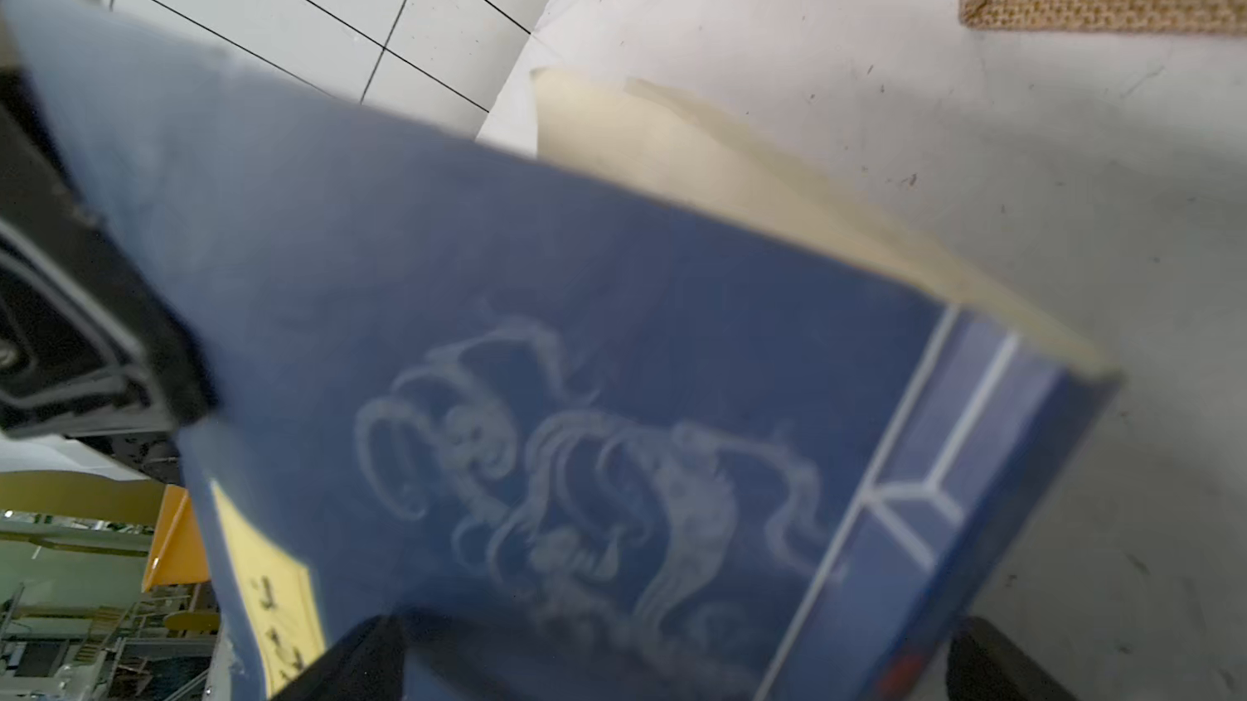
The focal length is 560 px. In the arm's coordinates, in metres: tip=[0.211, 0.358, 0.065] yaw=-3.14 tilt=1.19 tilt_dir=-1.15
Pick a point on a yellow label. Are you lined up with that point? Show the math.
Yellow label: pixel (273, 576)
Where the gripper would land if lowered straight down: (832, 661)
Gap right in the image ≈ -0.052 m
Gap up in the image ≈ 0.009 m
Image right, in the arm's axes = (cos(yaw), sin(yaw)) = (cos(-3.14), sin(-3.14)) = (-1.000, -0.002)
Image up, in the arm's axes = (-sin(yaw), cos(yaw)) = (0.002, -1.000)
Move = gap right × image right + gap up × image up = -0.052 × (-1.000, -0.002) + 0.009 × (0.002, -1.000) = (0.052, -0.009) m
New position = tip + move = (0.211, 0.358) + (0.052, -0.009) = (0.263, 0.349) m
Distance to move = √(0.052² + (-0.009)²) = 0.053 m
Lined up (within 0.02 m)? 0.053 ≥ 0.02, so no
